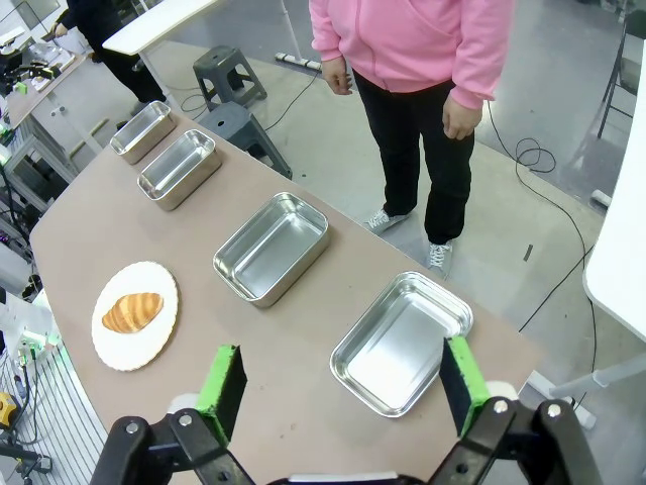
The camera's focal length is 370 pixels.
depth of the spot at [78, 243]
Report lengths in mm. 785mm
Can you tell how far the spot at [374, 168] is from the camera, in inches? 72.8in
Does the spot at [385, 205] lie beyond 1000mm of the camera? Yes
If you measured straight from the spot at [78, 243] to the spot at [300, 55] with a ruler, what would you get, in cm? 210.5cm
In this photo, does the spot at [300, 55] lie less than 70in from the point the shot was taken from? No
